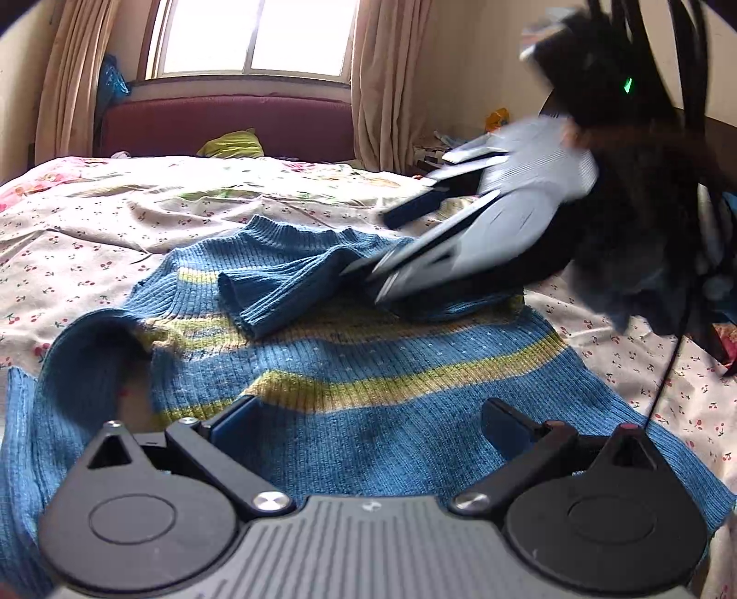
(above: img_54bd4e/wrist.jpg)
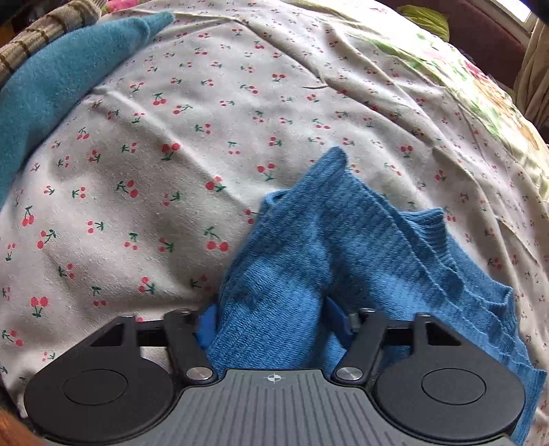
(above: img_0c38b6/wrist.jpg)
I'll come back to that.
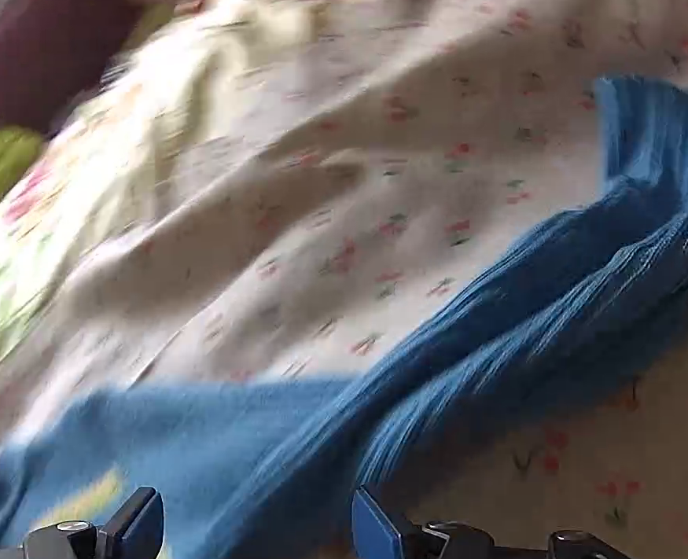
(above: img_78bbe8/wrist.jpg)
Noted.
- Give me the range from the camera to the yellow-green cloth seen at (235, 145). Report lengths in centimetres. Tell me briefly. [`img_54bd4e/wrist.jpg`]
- Maybe 157.9 cm.
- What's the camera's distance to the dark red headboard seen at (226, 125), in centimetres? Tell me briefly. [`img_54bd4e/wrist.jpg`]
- The depth is 164.7 cm.
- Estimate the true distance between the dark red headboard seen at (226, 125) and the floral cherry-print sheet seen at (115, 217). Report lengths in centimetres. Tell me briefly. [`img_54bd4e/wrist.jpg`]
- ~169.4 cm
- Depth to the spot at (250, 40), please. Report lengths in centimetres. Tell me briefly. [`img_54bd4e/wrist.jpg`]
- It's roughly 158.0 cm from the lens.
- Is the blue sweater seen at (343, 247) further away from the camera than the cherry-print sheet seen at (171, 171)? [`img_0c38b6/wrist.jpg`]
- No.
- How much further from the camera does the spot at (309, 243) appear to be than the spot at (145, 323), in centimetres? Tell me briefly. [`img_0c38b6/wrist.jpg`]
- Close to 4.1 cm.
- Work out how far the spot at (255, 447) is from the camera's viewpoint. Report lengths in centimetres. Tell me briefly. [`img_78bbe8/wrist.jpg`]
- Roughly 22.3 cm from the viewpoint.
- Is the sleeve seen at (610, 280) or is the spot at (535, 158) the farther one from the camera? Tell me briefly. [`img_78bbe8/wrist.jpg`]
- That would be the spot at (535, 158).
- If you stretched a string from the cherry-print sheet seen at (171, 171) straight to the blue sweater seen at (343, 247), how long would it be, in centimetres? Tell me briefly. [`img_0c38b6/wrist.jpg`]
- Looks like 12.8 cm.
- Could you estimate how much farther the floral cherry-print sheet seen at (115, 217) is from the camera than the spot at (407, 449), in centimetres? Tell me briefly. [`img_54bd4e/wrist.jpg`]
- Roughly 19.9 cm.
